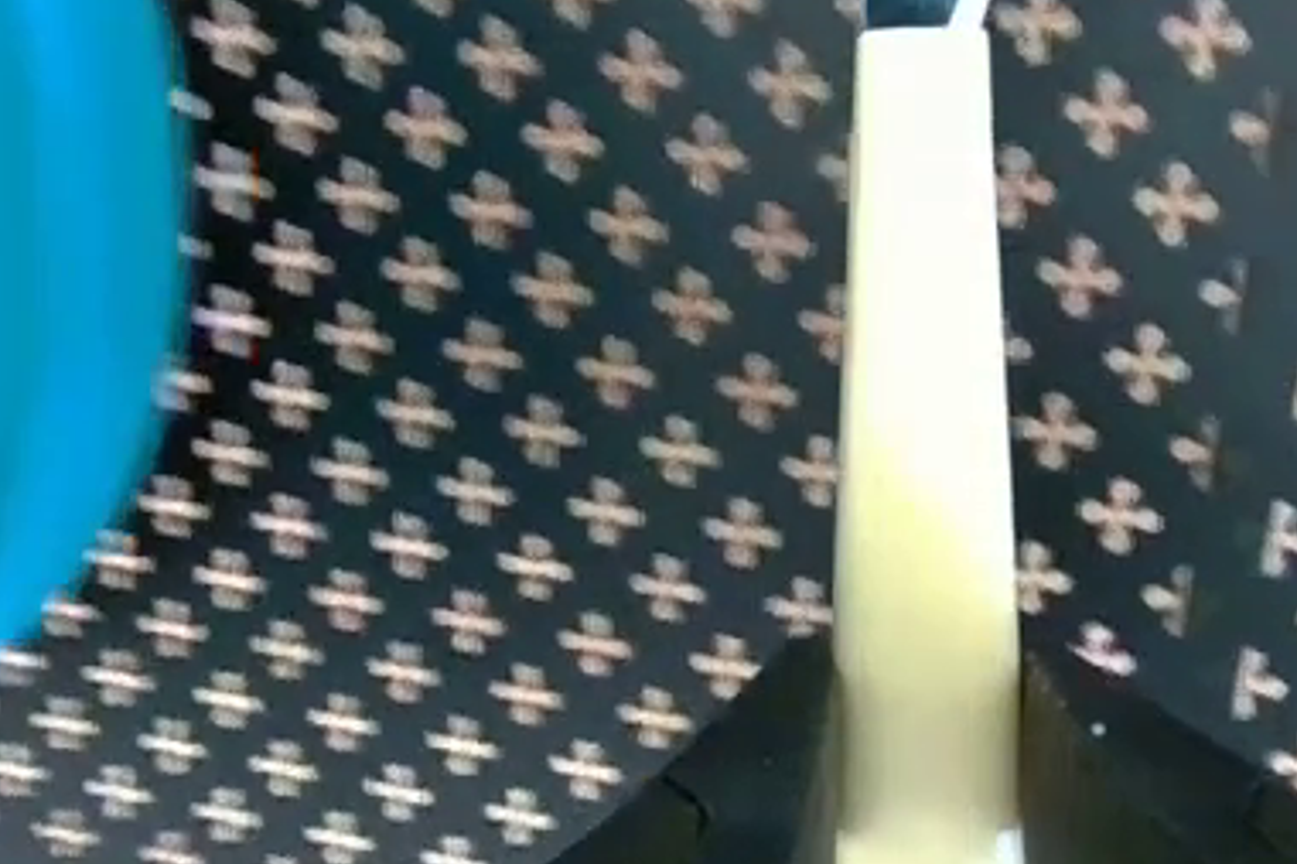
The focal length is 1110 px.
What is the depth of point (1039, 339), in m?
0.115
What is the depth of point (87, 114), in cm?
10.2
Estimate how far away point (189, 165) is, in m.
0.128
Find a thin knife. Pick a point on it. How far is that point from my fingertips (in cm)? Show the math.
Where the fingertips would meet: pixel (916, 682), depth ≈ 10.9 cm
Thin knife: pixel (930, 387), depth ≈ 10.4 cm
Ahead = object depth - fingertip depth = 10.4 - 10.9 = -0.5 cm
Right of the fingertips ≈ 0.1 cm
Down from the fingertips ≈ -2.8 cm
Straight-line distance = √(ahead² + right² + down²) = √((-0.5)² + 0.1² + (-2.8)²) = 2.8 cm
